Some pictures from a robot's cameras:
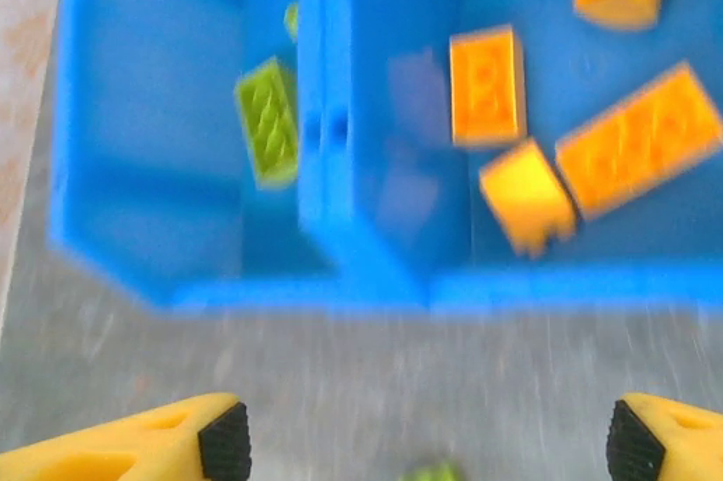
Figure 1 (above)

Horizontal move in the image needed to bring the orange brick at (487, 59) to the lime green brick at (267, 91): left.
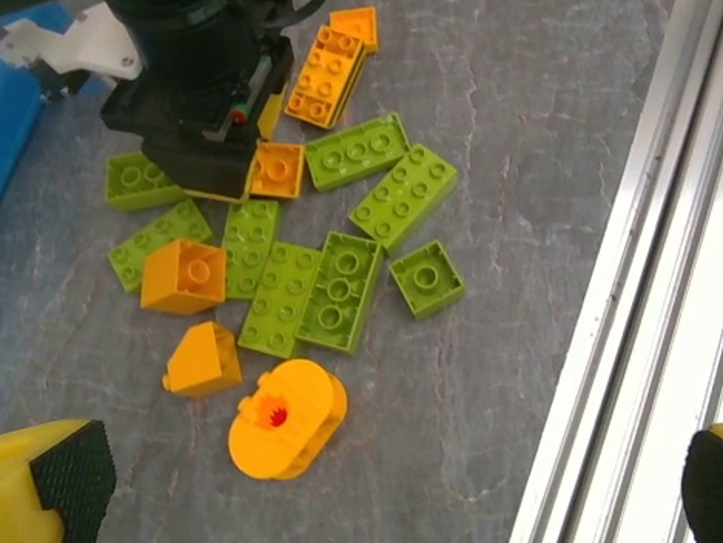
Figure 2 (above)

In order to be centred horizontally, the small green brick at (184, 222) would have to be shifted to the right.
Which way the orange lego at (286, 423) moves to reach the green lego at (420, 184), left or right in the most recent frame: right.
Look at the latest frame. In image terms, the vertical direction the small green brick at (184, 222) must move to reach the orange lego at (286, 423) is down.
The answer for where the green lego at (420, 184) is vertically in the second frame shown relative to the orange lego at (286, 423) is up.
